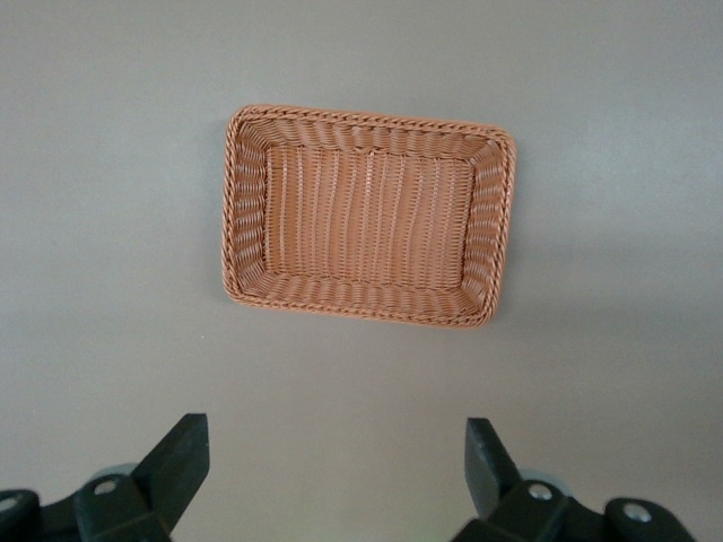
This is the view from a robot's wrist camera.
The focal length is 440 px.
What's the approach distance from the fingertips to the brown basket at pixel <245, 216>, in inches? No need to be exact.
16 inches.
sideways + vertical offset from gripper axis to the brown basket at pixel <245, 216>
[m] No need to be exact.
Left: 0.14 meters, up: 0.10 meters.
